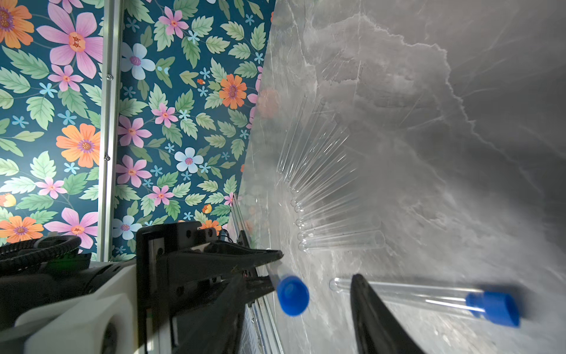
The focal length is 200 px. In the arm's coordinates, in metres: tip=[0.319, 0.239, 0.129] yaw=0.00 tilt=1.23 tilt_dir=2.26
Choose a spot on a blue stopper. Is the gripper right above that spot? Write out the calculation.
Blue stopper: at (498, 304)
Spot straight below the gripper: (431, 273)
Gap right in the image ≈ 0.039 m
Gap up in the image ≈ -0.010 m
Image right, in the arm's axes = (cos(yaw), sin(yaw)) = (cos(0.00), sin(0.00)) = (1.000, 0.000)
Image up, in the arm's axes = (-sin(yaw), cos(yaw)) = (0.000, 1.000)
Move = gap right × image right + gap up × image up = 0.039 × (1.000, 0.000) + (-0.010) × (0.000, 1.000) = (0.039, -0.010) m
Target = tip + move = (0.319, 0.239) + (0.039, -0.010) = (0.358, 0.229) m
Distance to move = √(0.039² + (-0.010)²) = 0.040 m
Lined up (within 0.02 m)? 0.040 ≥ 0.02, so no
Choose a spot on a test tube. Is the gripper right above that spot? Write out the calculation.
Test tube: at (470, 303)
Spot straight below the gripper: (431, 273)
Gap right in the image ≈ 0.024 m
Gap up in the image ≈ -0.013 m
Image right, in the arm's axes = (cos(yaw), sin(yaw)) = (cos(0.00), sin(0.00)) = (1.000, 0.000)
Image up, in the arm's axes = (-sin(yaw), cos(yaw)) = (0.000, 1.000)
Move = gap right × image right + gap up × image up = 0.024 × (1.000, 0.000) + (-0.013) × (0.000, 1.000) = (0.024, -0.013) m
Target = tip + move = (0.319, 0.239) + (0.024, -0.013) = (0.343, 0.226) m
Distance to move = √(0.024² + (-0.013)²) = 0.027 m
Lined up (within 0.02 m)? 0.027 ≥ 0.02, so no
